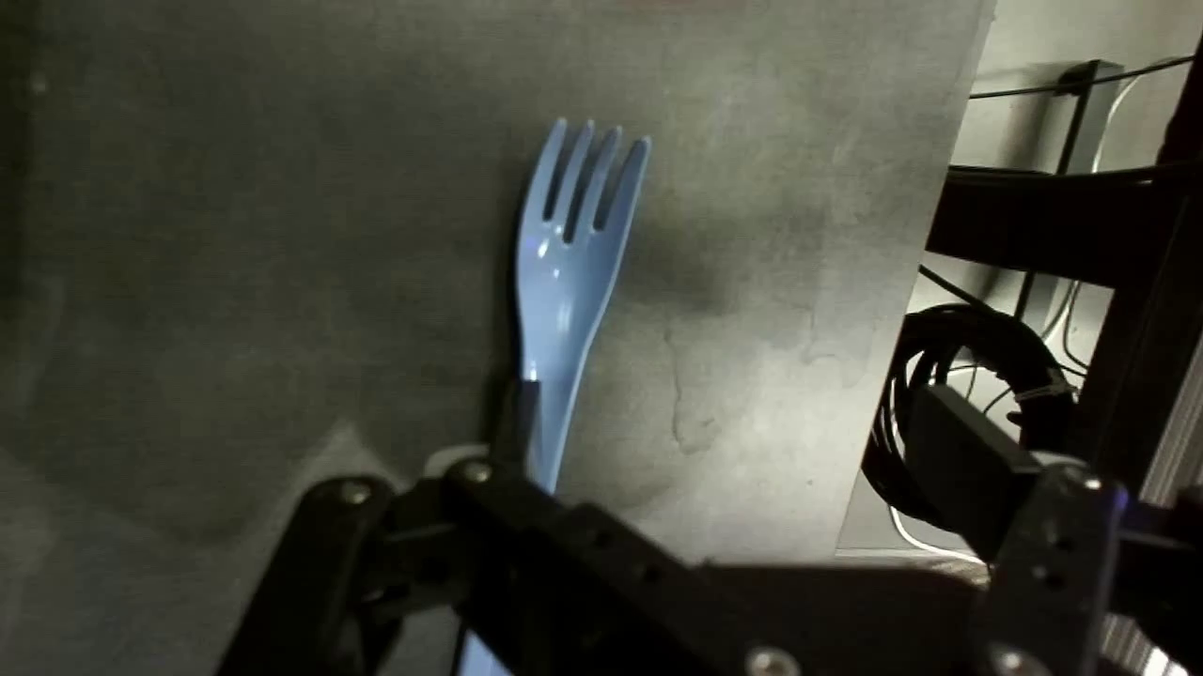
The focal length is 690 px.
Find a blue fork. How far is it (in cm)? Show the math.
Position in the image: (574, 228)
Opposite edges: (517, 292), (602, 314)
Span in the image = √((602 - 517)² + (314 - 292)²) = 88 px
True span ≈ 2.3 cm
Distance = focal length × true span / span in the image = 690 × 2.3 / 88 = 18.0 cm
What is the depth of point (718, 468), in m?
0.206
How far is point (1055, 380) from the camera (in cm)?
39.4
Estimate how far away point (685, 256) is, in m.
0.187
